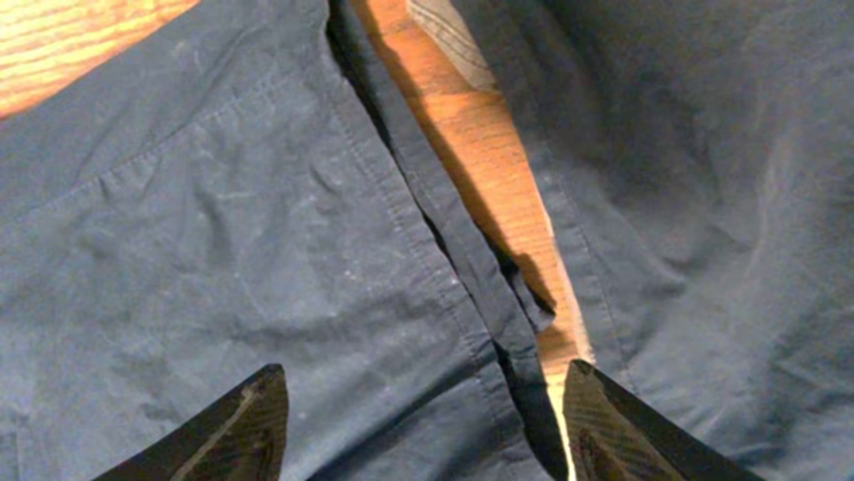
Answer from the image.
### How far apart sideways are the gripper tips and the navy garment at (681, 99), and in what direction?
10.5 centimetres to the right.

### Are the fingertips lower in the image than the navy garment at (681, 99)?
Yep.

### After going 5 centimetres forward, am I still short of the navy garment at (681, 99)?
Yep.

